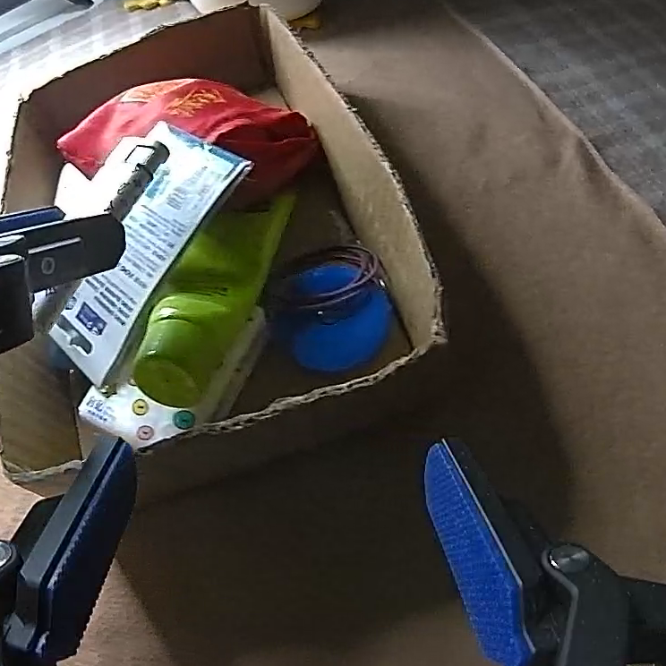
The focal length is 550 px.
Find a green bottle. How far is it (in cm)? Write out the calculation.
Location: (209, 294)
Endpoints: (171, 267), (250, 310)
Span in pixels = √((250 − 171)² + (310 − 267)²) = 90 px
Real span ≈ 3.7 cm
Depth = focal length × real span ÷ span in pixels = 550 × 3.7 ÷ 90 = 22.6 cm
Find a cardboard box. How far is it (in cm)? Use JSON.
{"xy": [283, 411], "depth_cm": 16.6}
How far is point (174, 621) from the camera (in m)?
0.195
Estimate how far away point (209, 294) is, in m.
0.211
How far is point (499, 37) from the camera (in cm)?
35.2
